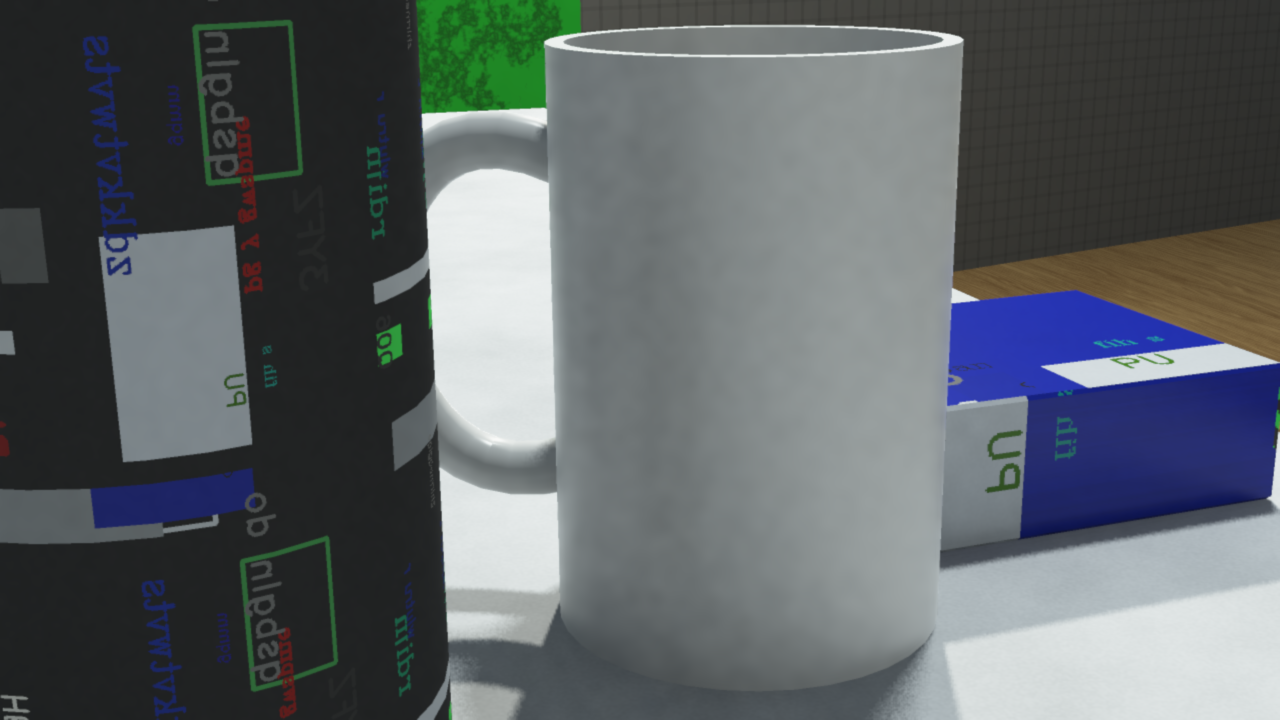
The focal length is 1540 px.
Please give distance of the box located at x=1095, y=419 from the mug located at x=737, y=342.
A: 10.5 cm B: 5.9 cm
A
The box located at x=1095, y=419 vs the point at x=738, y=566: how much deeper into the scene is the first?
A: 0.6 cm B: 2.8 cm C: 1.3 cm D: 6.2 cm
D
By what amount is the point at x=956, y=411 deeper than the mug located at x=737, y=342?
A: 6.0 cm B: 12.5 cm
A
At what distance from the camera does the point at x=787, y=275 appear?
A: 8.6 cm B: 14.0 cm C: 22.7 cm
C
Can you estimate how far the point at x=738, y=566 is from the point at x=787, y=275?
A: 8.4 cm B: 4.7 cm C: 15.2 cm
B
